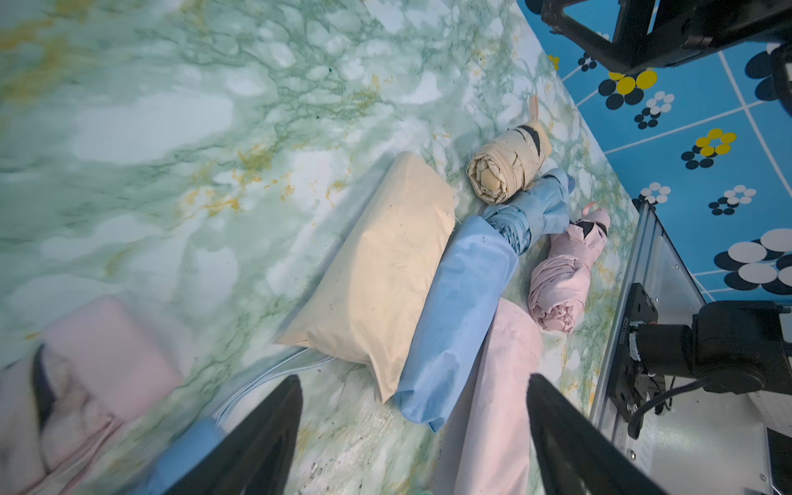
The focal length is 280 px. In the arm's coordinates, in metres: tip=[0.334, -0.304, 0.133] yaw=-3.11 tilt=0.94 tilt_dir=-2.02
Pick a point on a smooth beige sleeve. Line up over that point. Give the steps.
Smooth beige sleeve: pixel (356, 322)
Where the gripper would land: (318, 362)
Error right in the image ≈ 0.013 m
Error up in the image ≈ 0.024 m
Image right, in the arm's axes = (cos(yaw), sin(yaw)) = (cos(-3.11), sin(-3.11)) = (-1.000, -0.032)
Image up, in the arm's axes = (-sin(yaw), cos(yaw)) = (0.032, -1.000)
Move = error right * image right + error up * image up = 0.013 * (-1.000, -0.032) + 0.024 * (0.032, -1.000) = (-0.012, -0.024) m
Goal = tip + move = (0.334, -0.304) + (-0.012, -0.024) = (0.322, -0.328) m
Distance to move = sqrt((-0.012)^2 + (-0.024)^2) = 0.027 m
Lined up already (within 0.02 m)? 0.027 >= 0.02, so no
